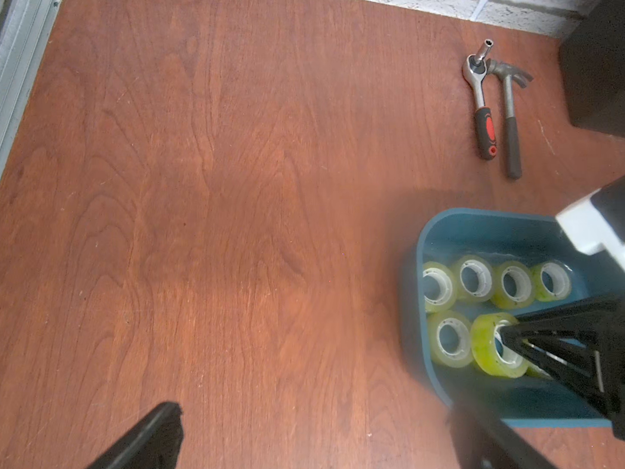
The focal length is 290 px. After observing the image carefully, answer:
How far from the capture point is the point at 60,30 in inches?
13.64

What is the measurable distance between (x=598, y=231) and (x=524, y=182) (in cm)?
22.6

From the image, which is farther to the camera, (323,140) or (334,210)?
(323,140)

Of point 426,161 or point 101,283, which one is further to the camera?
point 426,161

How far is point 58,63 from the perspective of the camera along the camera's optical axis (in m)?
0.334

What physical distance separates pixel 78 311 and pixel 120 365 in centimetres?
5.9

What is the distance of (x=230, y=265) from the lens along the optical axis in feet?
0.943

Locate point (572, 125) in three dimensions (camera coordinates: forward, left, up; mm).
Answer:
(402, -368, 144)

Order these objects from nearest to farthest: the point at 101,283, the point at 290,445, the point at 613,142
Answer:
the point at 290,445, the point at 101,283, the point at 613,142

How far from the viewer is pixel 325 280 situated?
29.4cm

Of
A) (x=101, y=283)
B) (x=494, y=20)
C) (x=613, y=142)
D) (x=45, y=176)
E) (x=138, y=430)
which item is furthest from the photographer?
(x=494, y=20)

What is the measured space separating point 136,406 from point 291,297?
15.4cm

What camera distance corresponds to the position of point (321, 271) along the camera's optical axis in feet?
0.973

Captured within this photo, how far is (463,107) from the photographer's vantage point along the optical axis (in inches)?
15.28

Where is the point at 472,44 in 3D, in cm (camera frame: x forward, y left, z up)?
(42.6, -23.6, 26.0)

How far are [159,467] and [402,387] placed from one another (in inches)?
9.77

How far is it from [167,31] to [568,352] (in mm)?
501

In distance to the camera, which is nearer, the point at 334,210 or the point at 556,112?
the point at 334,210

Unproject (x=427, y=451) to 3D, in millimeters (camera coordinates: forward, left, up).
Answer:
(257, -106, -186)

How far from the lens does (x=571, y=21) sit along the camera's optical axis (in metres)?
0.457

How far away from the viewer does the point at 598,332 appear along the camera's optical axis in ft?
0.586

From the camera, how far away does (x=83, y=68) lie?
33.5 centimetres

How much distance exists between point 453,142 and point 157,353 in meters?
0.396
